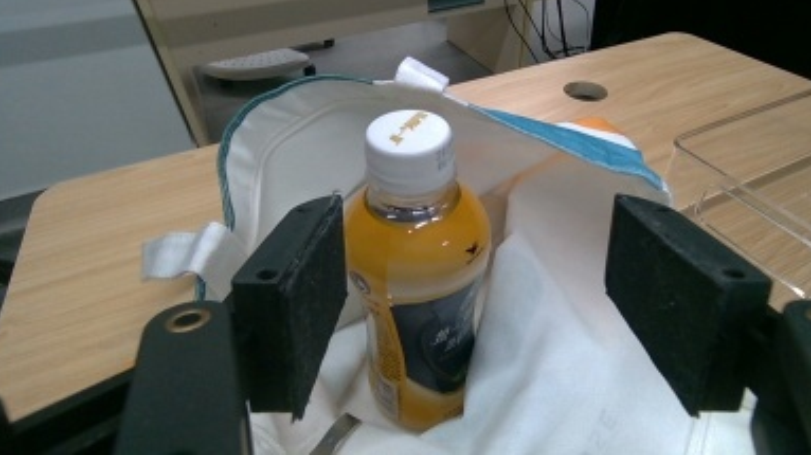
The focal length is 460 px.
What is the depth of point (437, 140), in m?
0.150
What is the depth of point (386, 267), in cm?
16.3
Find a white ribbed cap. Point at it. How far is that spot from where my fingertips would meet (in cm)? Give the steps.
Where the fingertips would meet: pixel (469, 231), depth ≈ 11.4 cm
White ribbed cap: pixel (409, 153), depth ≈ 14.5 cm
Forward = object depth − fingertip depth = 14.5 − 11.4 = 3.1 cm
Right of the fingertips ≈ -1.6 cm
Down from the fingertips ≈ -2.3 cm
Total distance = √(forward² + right² + down²) = √(3.1² + (-1.6)² + (-2.3)²) = 4.2 cm
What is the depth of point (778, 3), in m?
1.228
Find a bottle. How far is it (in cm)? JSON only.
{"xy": [416, 216], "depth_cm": 16.0}
